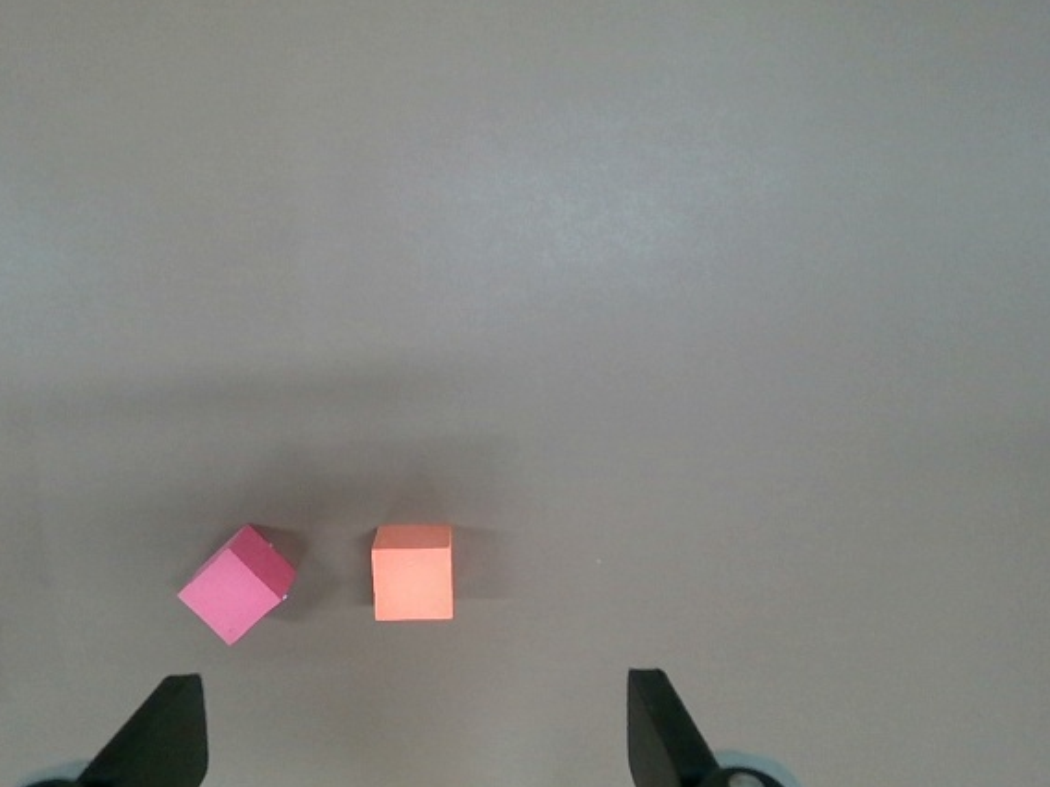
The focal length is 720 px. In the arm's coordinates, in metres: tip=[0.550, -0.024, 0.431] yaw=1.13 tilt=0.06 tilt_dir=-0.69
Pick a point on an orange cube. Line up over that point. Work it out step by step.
Orange cube: at (413, 555)
Spot straight below the gripper: (454, 403)
Gap right in the picture ≈ -0.032 m
Gap up in the picture ≈ -0.109 m
Picture right, in the arm's axes = (cos(yaw), sin(yaw)) = (cos(1.13), sin(1.13)) = (0.427, 0.904)
Picture up, in the arm's axes = (-sin(yaw), cos(yaw)) = (-0.904, 0.427)
Move = gap right × picture right + gap up × picture up = -0.032 × (0.427, 0.904) + (-0.109) × (-0.904, 0.427) = (0.085, -0.075) m
Goal = tip + move = (0.550, -0.024) + (0.085, -0.075) = (0.635, -0.099) m
Distance to move = √(0.085² + (-0.075)²) = 0.113 m
Already lined up (within 0.02 m)? 0.113 ≥ 0.02, so no
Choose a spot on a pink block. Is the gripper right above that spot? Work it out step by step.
Pink block: at (244, 579)
Spot straight below the gripper: (454, 403)
Gap right in the picture ≈ -0.163 m
Gap up in the picture ≈ -0.128 m
Picture right, in the arm's axes = (cos(yaw), sin(yaw)) = (cos(1.13), sin(1.13)) = (0.427, 0.904)
Picture up, in the arm's axes = (-sin(yaw), cos(yaw)) = (-0.904, 0.427)
Move = gap right × picture right + gap up × picture up = -0.163 × (0.427, 0.904) + (-0.128) × (-0.904, 0.427) = (0.046, -0.202) m
Goal = tip + move = (0.550, -0.024) + (0.046, -0.202) = (0.596, -0.226) m
Distance to move = √(0.046² + (-0.202)²) = 0.207 m
Lined up (within 0.02 m)? 0.207 ≥ 0.02, so no
